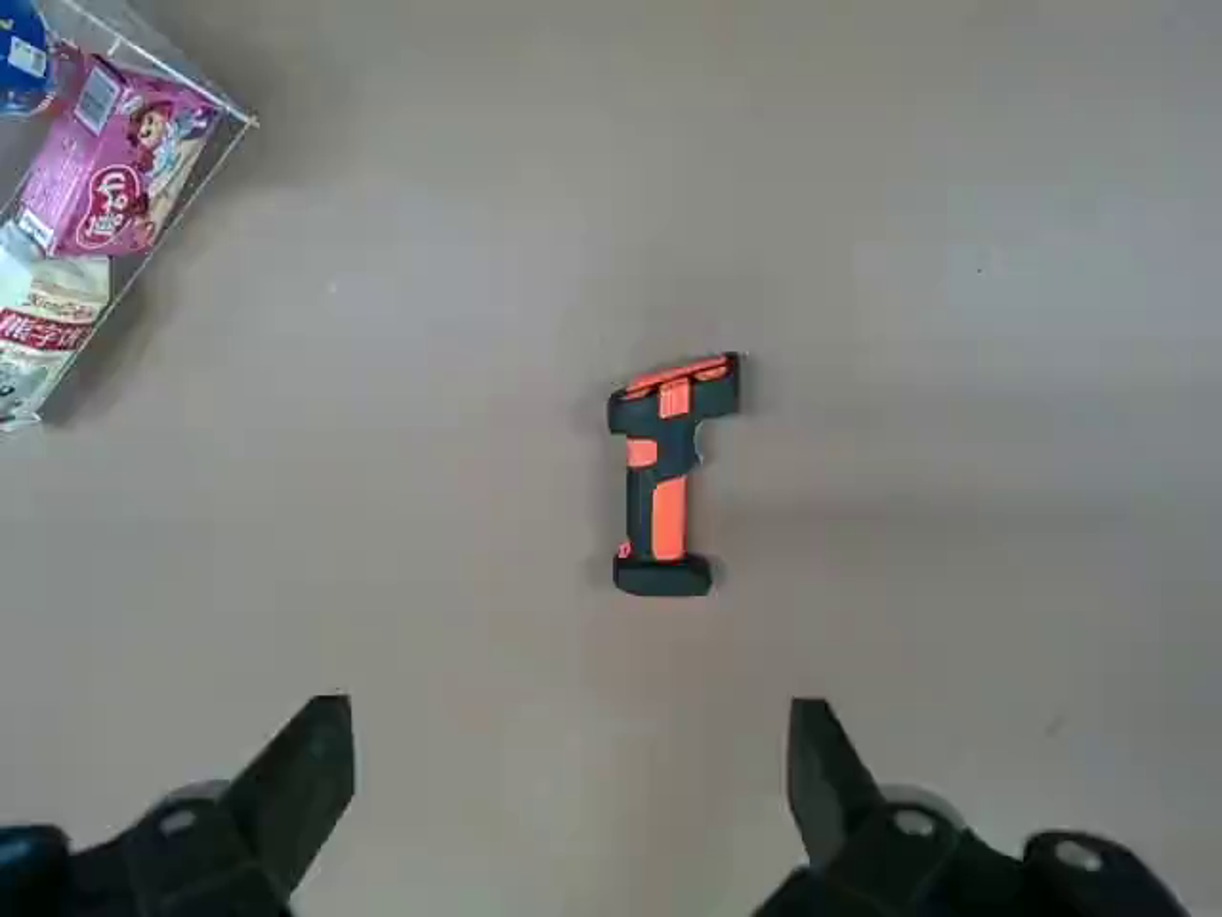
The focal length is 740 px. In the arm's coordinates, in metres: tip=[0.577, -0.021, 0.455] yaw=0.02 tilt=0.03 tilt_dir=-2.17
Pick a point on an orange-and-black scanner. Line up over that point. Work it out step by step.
Orange-and-black scanner: pixel (667, 478)
Going straight down, the gripper lands at: (621, 449)
Error right in the image ≈ 0.036 m
Error up in the image ≈ -0.018 m
Image right, in the arm's axes = (cos(yaw), sin(yaw)) = (cos(0.02), sin(0.02)) = (1.000, 0.020)
Image up, in the arm's axes = (-sin(yaw), cos(yaw)) = (-0.020, 1.000)
Move = error right × image right + error up × image up = 0.036 × (1.000, 0.020) + (-0.018) × (-0.020, 1.000) = (0.036, -0.017) m
Goal = tip + move = (0.577, -0.021) + (0.036, -0.017) = (0.613, -0.038) m
Distance to move = √(0.036² + (-0.017)²) = 0.040 m
Lined up before the move (within 0.02 m)? 0.040 ≥ 0.02, so no
